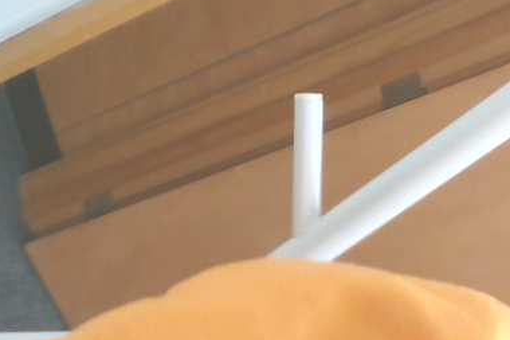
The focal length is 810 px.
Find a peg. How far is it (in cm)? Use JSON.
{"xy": [309, 161], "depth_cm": 34.6}
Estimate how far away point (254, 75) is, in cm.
158.7
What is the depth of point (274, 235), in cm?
153.3
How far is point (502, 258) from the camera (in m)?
1.466
